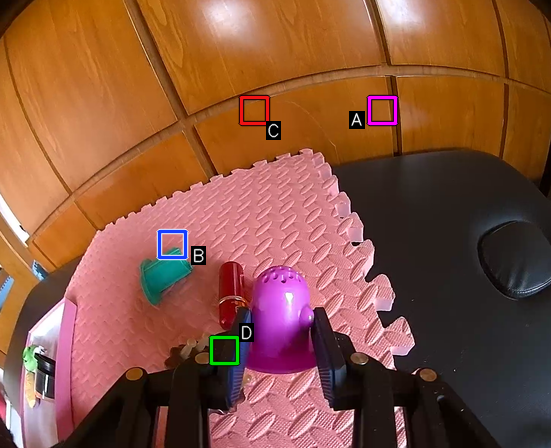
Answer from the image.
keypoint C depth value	388 millimeters
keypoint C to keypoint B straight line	268 millimeters
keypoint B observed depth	332 millimeters
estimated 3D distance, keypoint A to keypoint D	469 millimeters
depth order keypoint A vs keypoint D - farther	Keypoint A
